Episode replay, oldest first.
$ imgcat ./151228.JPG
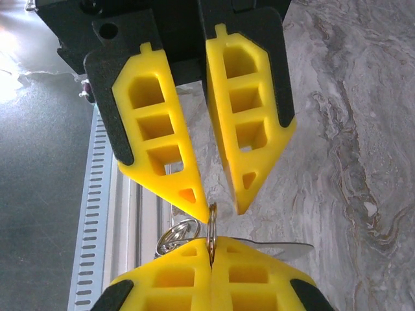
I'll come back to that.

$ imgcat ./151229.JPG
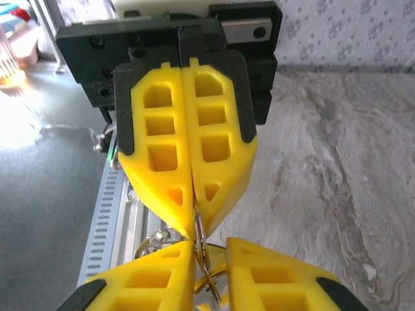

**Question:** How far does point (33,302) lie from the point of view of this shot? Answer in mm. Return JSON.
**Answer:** {"value_mm": 328}

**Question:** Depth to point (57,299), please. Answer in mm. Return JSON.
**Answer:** {"value_mm": 332}

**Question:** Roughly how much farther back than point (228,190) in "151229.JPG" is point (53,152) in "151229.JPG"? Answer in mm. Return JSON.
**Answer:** {"value_mm": 396}

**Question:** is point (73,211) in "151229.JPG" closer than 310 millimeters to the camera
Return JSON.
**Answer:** {"value": false}

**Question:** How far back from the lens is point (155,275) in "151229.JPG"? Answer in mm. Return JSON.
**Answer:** {"value_mm": 73}

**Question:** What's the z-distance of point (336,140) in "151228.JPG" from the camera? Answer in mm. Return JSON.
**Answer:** {"value_mm": 423}

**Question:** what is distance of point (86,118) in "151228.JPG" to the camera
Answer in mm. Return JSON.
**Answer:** {"value_mm": 435}

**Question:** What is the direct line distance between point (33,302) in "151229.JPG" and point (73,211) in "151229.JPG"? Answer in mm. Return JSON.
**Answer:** {"value_mm": 130}

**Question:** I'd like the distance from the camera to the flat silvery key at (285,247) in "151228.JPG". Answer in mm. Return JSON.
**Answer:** {"value_mm": 343}

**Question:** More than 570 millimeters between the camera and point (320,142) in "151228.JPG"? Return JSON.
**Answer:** {"value": false}

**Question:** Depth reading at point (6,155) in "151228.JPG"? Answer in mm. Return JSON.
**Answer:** {"value_mm": 398}

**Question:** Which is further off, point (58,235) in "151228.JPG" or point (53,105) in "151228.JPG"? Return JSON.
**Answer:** {"value": "point (53,105) in \"151228.JPG\""}

